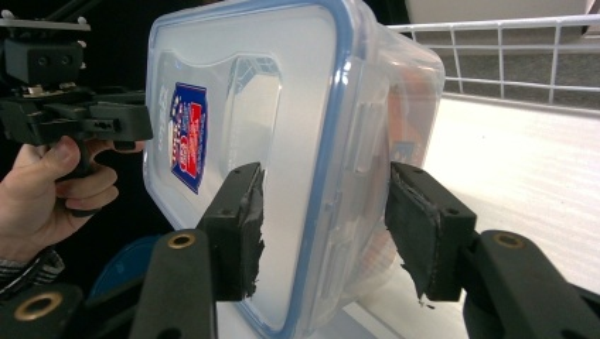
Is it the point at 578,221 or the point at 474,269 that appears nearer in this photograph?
the point at 474,269

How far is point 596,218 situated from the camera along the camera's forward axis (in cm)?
28.9

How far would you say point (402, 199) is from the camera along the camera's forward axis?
91 millimetres

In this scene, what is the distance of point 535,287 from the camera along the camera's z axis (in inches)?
2.08

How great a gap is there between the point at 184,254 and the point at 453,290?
0.06 meters

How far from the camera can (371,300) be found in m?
0.33

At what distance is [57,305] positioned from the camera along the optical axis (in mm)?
49

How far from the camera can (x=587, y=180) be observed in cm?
31.4

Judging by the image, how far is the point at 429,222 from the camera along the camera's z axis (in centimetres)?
7.4

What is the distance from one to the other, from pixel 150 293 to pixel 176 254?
10mm

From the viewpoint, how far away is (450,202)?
2.97 inches

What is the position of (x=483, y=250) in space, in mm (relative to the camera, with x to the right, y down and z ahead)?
(39, 17, 64)

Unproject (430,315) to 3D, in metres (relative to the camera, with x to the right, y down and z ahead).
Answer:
(0.128, 0.143, 0.297)

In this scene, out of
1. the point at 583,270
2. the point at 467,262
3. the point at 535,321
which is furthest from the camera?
the point at 583,270

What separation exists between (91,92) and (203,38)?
0.15m

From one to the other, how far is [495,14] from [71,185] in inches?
66.32

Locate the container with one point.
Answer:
(283, 85)

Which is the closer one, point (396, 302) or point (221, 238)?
point (221, 238)
